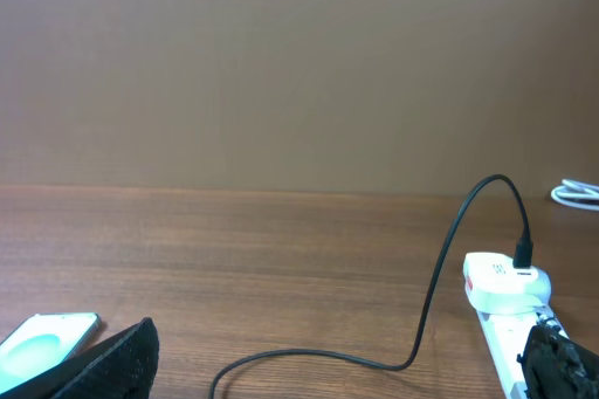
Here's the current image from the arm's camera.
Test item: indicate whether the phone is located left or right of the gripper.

Left

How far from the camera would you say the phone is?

Around 333 millimeters

